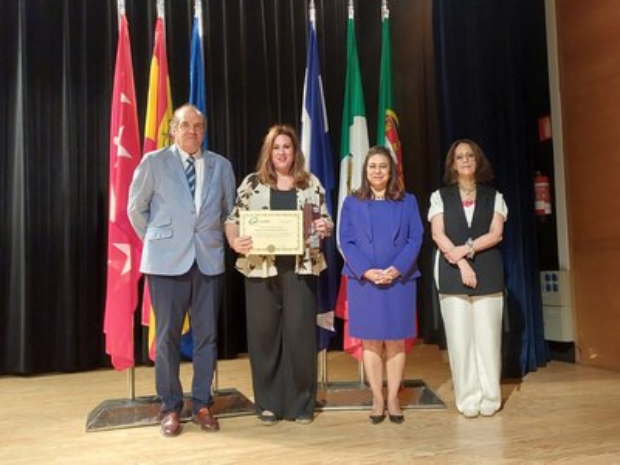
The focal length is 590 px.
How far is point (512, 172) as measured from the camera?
13.4ft

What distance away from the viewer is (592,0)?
13.2ft

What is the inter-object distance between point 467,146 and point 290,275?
42.0 inches

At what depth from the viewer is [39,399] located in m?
3.55

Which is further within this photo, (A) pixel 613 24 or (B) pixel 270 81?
(B) pixel 270 81

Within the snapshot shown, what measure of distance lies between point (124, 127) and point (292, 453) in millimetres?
1959

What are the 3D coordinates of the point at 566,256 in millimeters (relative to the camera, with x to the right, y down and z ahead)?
(1882, 176, 4238)

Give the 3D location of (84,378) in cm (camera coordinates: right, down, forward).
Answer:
(-159, 104, 422)

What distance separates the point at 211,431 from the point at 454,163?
171cm

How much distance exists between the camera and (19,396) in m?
3.67

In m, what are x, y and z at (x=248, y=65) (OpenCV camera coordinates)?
(-0.52, -1.42, 5.02)

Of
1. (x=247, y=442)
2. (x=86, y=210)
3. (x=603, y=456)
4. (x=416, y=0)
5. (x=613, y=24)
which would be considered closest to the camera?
(x=603, y=456)

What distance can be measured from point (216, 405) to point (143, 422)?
37 centimetres

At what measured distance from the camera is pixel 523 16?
4384mm

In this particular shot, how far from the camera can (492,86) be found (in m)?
4.15

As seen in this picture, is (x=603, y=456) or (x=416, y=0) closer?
(x=603, y=456)

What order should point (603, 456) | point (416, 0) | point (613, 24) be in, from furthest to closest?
point (416, 0), point (613, 24), point (603, 456)

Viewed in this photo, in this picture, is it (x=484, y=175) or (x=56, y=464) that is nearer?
(x=56, y=464)

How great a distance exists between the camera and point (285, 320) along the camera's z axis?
2766 mm

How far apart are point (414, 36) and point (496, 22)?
5.09 ft

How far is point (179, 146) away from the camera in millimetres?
2763

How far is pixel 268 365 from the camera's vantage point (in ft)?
9.12

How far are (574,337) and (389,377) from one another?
2.07 m
